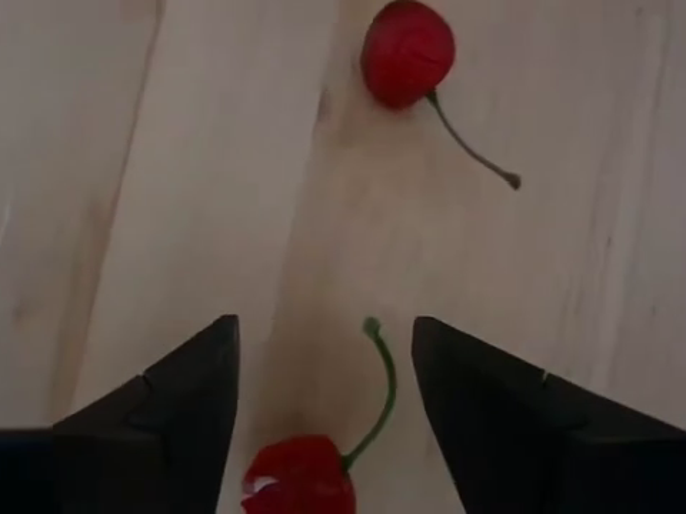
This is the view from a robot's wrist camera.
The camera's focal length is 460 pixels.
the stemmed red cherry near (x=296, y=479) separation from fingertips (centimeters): 3
